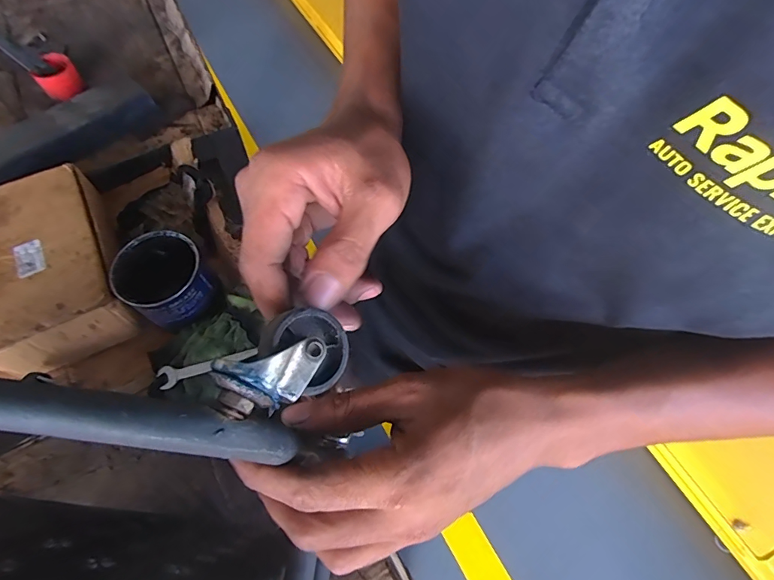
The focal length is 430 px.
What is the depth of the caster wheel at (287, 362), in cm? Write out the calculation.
Edge pixels: (217, 399), (349, 344)
Physical span ≈ 6.1 cm
Span in the image = √((349 - 217)² + (399 - 344)²) = 143 px
Distance = focal length × physical span / span in the image = 430 × 6.1 / 143 = 18.3 cm
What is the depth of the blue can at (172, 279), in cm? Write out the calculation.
Edge pixels: (109, 279), (219, 280)
Physical span ≈ 13.7 cm
Span in the image = √((219 - 109)² + (280 - 279)²) = 110 px
Distance = focal length × physical span / span in the image = 430 × 13.7 / 110 = 53.6 cm
